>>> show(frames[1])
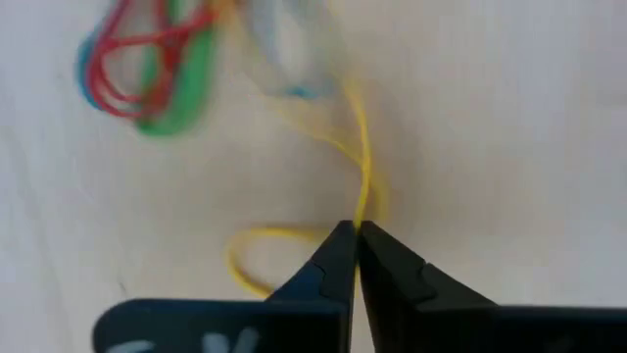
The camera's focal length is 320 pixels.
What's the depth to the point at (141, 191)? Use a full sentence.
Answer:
The camera sees the point at (141, 191) at a depth of 120 millimeters.
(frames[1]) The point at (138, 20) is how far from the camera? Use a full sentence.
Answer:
Measured from the camera, the point at (138, 20) is 106 millimeters away.
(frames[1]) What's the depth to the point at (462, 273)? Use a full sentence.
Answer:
From the lens, the point at (462, 273) is about 118 millimeters away.
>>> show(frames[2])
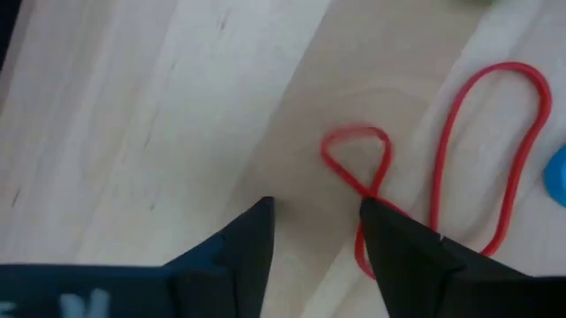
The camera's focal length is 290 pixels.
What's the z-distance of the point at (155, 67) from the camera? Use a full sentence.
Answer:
The point at (155, 67) sits 88 millimeters from the camera.
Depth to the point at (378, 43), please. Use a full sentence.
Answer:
From the lens, the point at (378, 43) is about 83 millimeters away.
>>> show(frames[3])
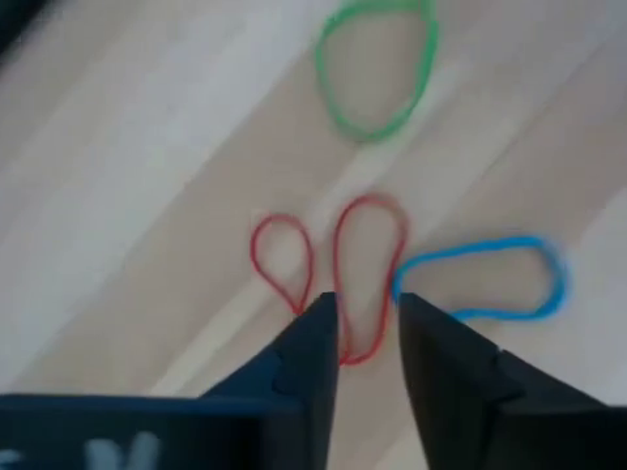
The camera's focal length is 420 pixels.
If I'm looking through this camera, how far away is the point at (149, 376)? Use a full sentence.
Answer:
From the look of it, the point at (149, 376) is 183 millimeters from the camera.
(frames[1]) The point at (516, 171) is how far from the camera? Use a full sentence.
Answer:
The distance from the camera to the point at (516, 171) is 109 millimeters.
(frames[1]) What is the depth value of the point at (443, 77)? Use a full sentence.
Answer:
The distance from the camera to the point at (443, 77) comes out to 104 millimeters.
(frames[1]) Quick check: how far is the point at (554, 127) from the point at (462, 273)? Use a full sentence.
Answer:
Between the point at (554, 127) and the point at (462, 273), the distance is 60 millimeters.
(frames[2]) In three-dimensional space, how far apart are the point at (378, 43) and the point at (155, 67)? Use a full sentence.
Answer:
As the crow flies, the point at (378, 43) to the point at (155, 67) is 68 millimeters.
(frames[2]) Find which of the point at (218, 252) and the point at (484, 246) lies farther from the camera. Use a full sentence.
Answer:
Of the point at (218, 252) and the point at (484, 246), the more distant from the viewpoint is the point at (484, 246).
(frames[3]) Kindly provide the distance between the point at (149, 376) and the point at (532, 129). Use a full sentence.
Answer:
Measured in 3D, the distance from the point at (149, 376) to the point at (532, 129) is 196 millimeters.
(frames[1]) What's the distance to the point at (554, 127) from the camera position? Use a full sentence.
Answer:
The range from the camera to the point at (554, 127) is 105 millimeters.
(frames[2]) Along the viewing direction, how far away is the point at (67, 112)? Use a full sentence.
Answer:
Measured from the camera, the point at (67, 112) is 92 millimeters away.
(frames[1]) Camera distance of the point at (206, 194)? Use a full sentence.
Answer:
The estimated depth of the point at (206, 194) from the camera is 118 millimeters.
